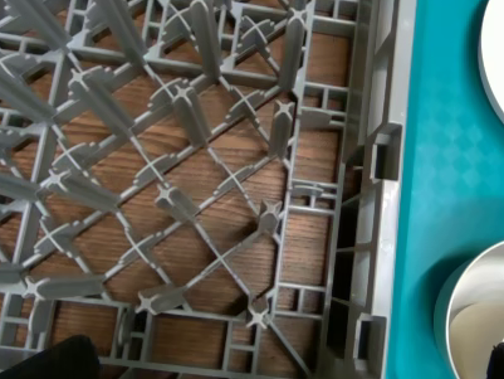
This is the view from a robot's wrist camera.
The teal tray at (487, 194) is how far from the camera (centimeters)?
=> 31.0 cm.
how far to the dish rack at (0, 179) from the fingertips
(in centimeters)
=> 21.5 cm.
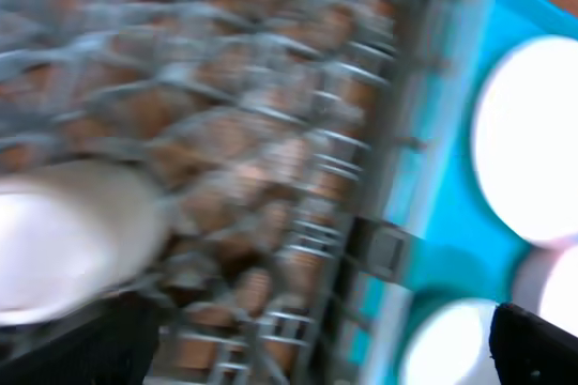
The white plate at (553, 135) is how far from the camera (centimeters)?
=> 33.8 cm.
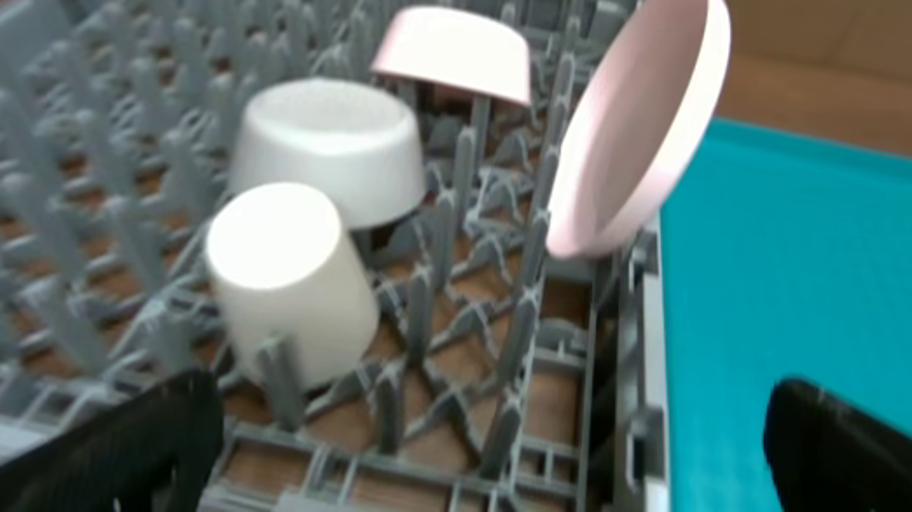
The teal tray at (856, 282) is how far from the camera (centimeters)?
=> 42.0 cm.
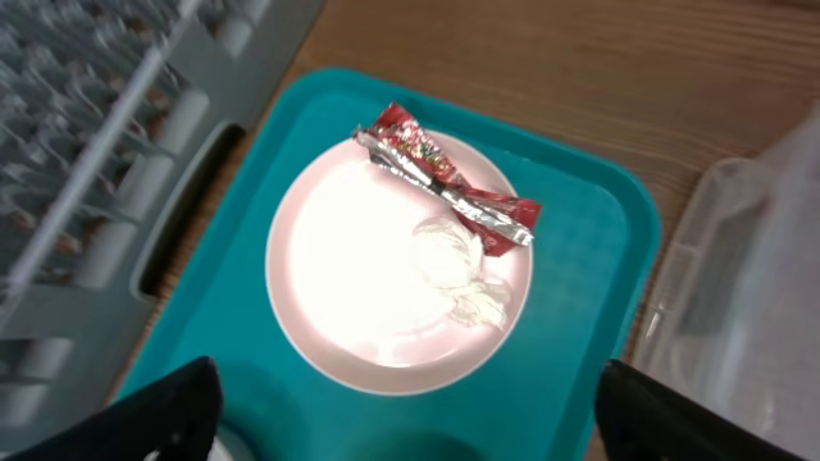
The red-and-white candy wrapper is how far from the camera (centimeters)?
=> 28.8 cm.
